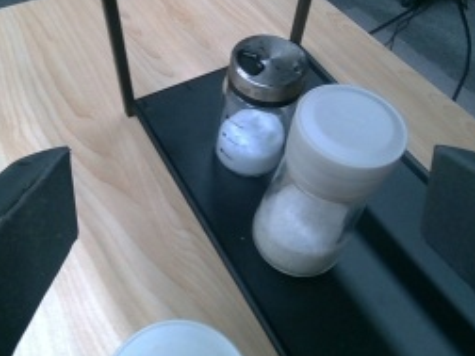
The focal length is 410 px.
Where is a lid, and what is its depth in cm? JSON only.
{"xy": [268, 66], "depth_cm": 28.1}
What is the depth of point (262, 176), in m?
0.35
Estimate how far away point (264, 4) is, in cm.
53.7
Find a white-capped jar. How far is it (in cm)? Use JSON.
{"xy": [345, 140], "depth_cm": 20.0}
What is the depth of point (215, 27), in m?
0.50
